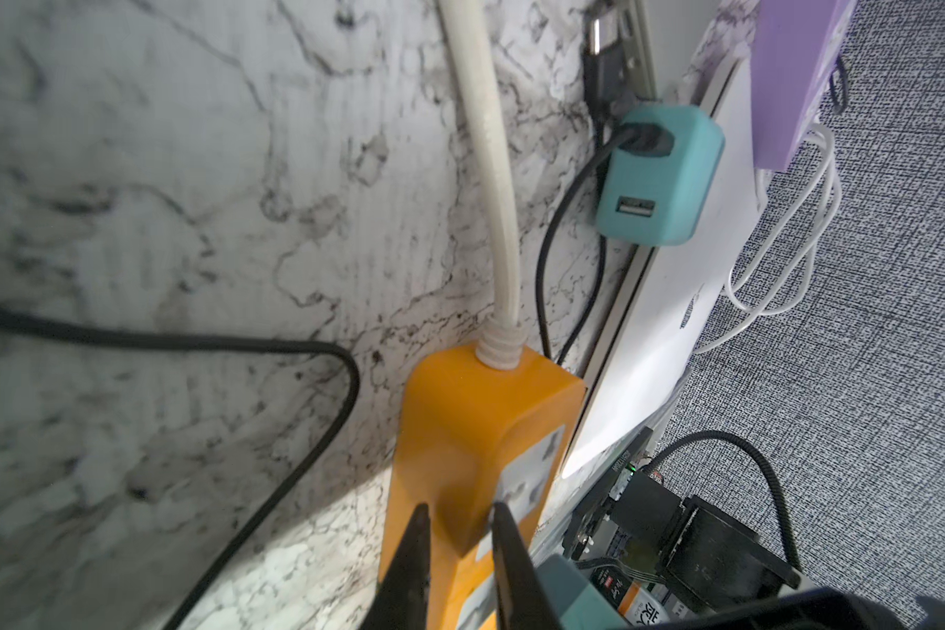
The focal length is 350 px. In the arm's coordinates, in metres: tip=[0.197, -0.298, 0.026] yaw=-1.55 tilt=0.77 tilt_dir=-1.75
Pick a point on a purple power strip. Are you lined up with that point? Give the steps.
Purple power strip: at (799, 27)
Spot straight below the gripper: (451, 520)
Error right in the picture ≈ 0.236 m
Error up in the picture ≈ 0.107 m
Picture right, in the arm's axes = (cos(yaw), sin(yaw)) = (cos(-1.55), sin(-1.55)) = (0.021, -1.000)
Picture up, in the arm's axes = (-sin(yaw), cos(yaw)) = (1.000, 0.021)
Move = error right × picture right + error up × picture up = 0.236 × (0.021, -1.000) + 0.107 × (1.000, 0.021) = (0.112, -0.234) m
New position = tip + move = (0.197, -0.298) + (0.112, -0.234) = (0.309, -0.532) m
Length of the move = √(0.112² + (-0.234)²) = 0.259 m
Lined up (within 0.02 m)? 0.259 ≥ 0.02, so no
